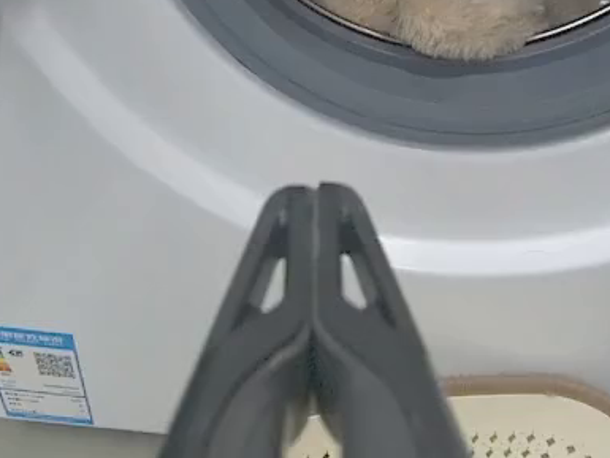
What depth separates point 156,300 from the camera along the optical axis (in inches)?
19.79

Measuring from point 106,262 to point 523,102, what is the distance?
26.8 cm

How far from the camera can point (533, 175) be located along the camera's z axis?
16.86 inches

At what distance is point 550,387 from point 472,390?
5.1 centimetres

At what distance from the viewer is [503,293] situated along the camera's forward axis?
0.464 metres

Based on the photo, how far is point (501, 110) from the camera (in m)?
0.413

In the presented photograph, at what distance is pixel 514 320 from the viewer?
480mm

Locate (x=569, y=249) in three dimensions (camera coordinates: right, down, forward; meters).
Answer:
(0.154, 0.013, 0.447)

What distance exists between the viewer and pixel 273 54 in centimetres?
39.6

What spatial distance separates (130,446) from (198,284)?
213 mm

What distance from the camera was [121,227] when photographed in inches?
18.19

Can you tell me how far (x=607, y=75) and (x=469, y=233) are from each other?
12.3 centimetres

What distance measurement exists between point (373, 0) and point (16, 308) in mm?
309

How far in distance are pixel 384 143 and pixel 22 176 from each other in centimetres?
20.5

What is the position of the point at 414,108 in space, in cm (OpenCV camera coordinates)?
(5.8, -6.5, 41.4)

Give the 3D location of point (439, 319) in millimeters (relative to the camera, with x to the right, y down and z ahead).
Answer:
(83, 57, 484)

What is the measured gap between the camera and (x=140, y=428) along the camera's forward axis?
1.988ft

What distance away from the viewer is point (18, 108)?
0.411 meters
